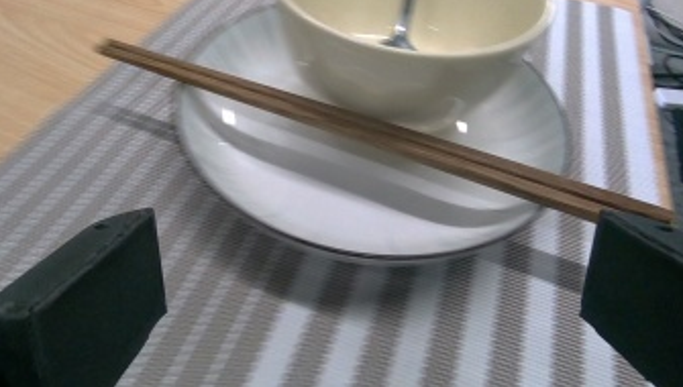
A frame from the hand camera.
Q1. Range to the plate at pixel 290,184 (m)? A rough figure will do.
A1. About 0.20 metres.

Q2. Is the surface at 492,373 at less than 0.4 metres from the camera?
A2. Yes.

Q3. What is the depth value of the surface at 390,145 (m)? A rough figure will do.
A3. About 0.18 metres.

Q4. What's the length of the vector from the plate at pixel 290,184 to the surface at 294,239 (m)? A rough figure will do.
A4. About 0.05 metres.

